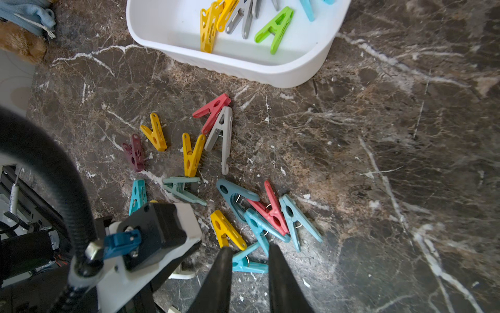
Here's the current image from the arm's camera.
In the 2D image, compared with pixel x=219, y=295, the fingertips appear higher.
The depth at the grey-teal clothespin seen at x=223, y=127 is 21 centimetres.
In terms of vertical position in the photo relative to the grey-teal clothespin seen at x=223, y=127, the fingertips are further down.
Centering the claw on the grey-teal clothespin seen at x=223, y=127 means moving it 3 centimetres to the left and 2 centimetres up.
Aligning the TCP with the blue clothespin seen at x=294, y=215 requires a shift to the right.
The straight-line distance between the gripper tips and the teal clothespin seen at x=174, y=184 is 18 centimetres.
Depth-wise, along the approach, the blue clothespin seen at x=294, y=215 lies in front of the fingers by 8 centimetres.
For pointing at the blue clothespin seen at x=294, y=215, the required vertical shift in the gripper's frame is down.
